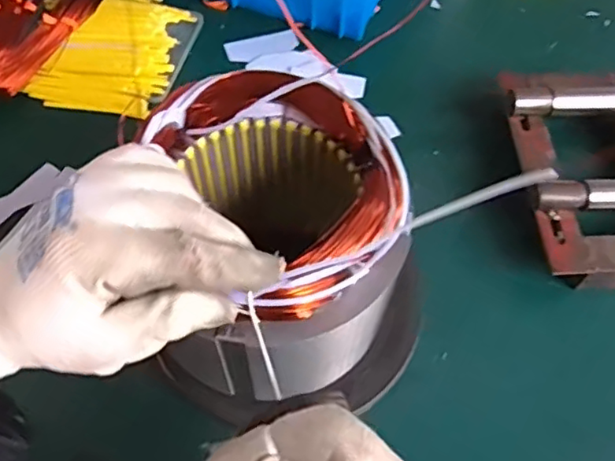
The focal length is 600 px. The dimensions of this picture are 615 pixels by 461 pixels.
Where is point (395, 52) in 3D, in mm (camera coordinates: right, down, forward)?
(87, -175, 583)

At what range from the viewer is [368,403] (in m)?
0.403

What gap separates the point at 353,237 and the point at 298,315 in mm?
46

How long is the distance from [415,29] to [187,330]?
1.466 ft

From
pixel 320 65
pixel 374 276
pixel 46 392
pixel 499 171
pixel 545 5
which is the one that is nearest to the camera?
pixel 374 276

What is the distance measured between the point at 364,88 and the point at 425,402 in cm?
28.2

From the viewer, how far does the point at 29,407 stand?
41.3cm

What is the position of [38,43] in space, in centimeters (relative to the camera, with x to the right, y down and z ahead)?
(-24.4, -16.9, 53.6)

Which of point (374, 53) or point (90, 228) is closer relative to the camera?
point (90, 228)

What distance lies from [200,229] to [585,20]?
1.752 ft

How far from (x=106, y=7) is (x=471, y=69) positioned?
36.0cm

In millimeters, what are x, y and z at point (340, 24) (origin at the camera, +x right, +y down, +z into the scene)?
(32, -198, 570)

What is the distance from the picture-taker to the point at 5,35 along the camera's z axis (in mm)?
530

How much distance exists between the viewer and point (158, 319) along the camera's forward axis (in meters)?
0.252

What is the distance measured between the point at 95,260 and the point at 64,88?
1.200ft

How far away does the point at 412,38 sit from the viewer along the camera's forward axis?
1.946 feet

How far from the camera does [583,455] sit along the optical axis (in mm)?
413

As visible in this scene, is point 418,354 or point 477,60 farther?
point 477,60

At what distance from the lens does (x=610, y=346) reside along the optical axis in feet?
1.443

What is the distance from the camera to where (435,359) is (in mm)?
432

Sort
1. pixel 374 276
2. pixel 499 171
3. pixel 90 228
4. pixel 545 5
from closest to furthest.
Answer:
pixel 90 228, pixel 374 276, pixel 499 171, pixel 545 5

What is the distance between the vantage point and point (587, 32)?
0.603 metres

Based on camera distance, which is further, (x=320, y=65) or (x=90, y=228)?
(x=320, y=65)
